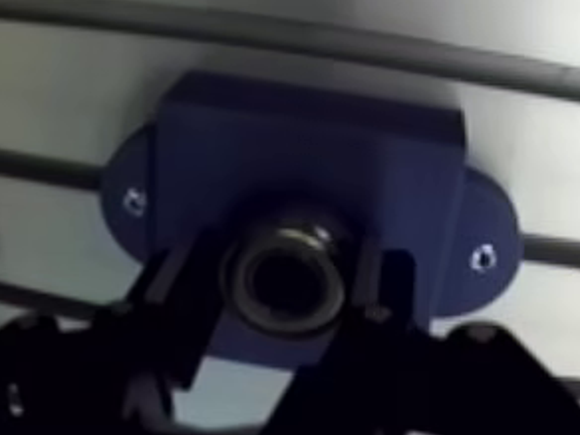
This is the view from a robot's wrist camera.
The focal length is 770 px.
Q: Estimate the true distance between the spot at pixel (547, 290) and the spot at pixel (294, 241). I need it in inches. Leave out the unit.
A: 3.4
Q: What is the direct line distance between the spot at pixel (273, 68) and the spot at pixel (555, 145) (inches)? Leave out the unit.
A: 3.1
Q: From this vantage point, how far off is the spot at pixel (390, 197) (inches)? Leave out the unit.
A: 7.2
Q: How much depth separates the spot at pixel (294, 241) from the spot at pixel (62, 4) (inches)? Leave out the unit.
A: 1.2
